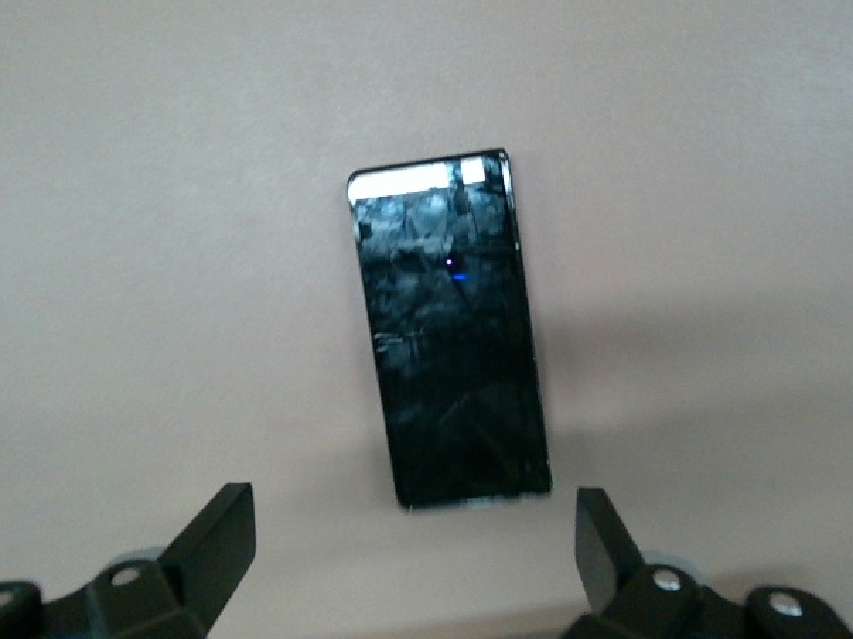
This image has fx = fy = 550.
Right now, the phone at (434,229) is 12.0cm from the gripper tips.
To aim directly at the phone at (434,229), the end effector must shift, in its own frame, up.
